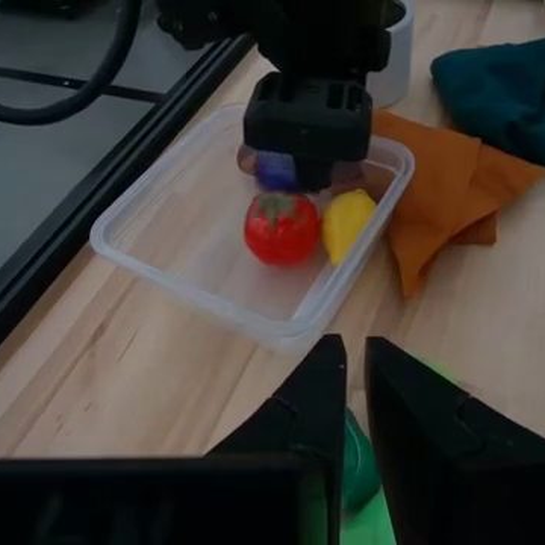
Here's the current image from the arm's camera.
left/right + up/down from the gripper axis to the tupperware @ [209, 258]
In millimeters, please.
Move the gripper 90 millimeters left and 60 millimeters down.
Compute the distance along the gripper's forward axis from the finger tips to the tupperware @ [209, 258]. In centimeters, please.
It's 26.8 centimeters.
